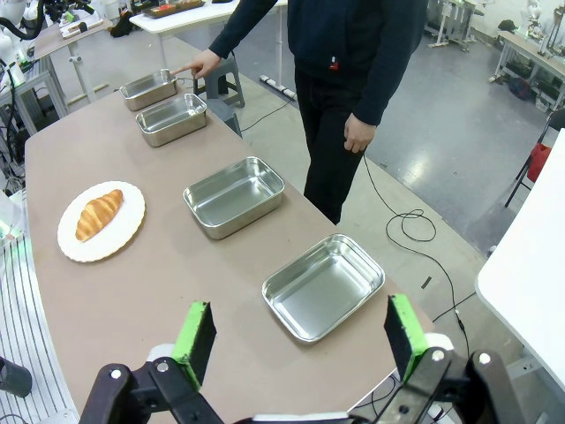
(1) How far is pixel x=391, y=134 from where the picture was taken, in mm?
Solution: 2276
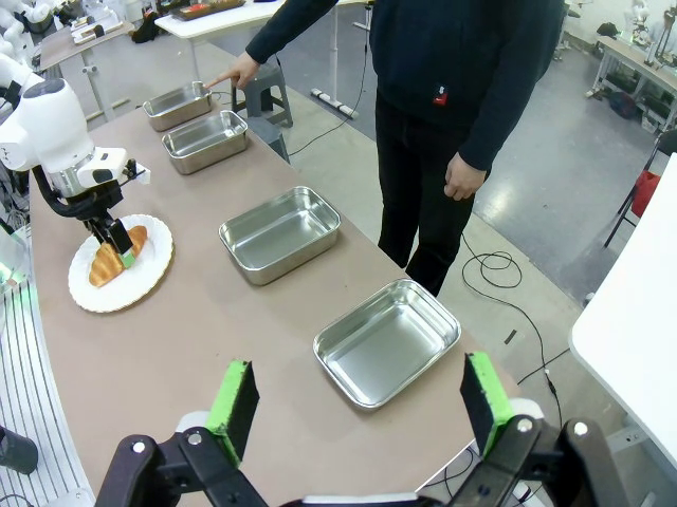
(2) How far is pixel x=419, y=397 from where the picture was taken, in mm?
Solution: 496
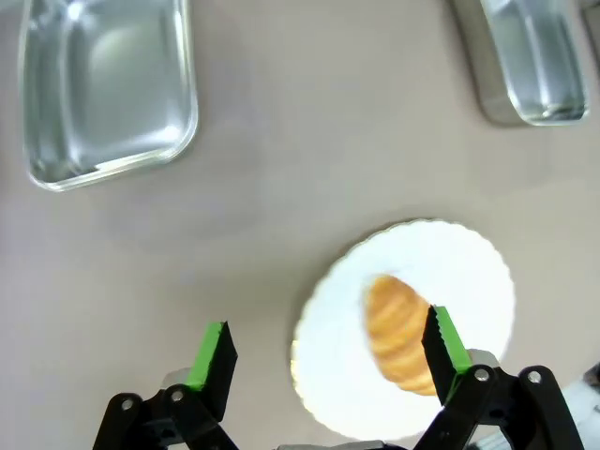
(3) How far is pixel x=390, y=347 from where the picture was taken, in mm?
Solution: 259
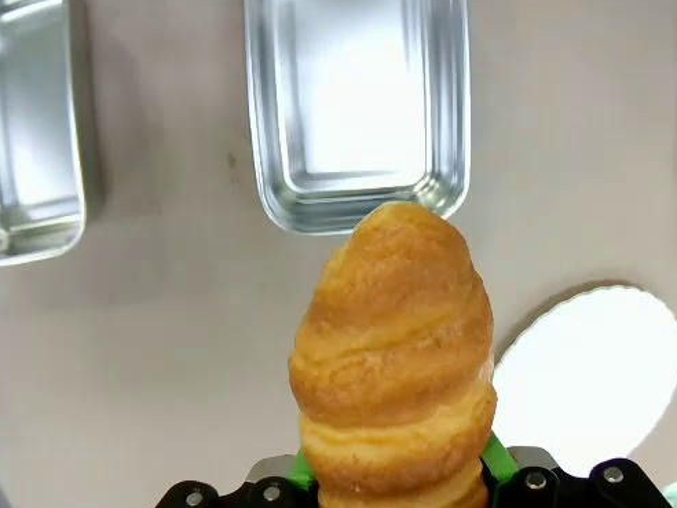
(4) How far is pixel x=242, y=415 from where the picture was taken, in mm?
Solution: 399
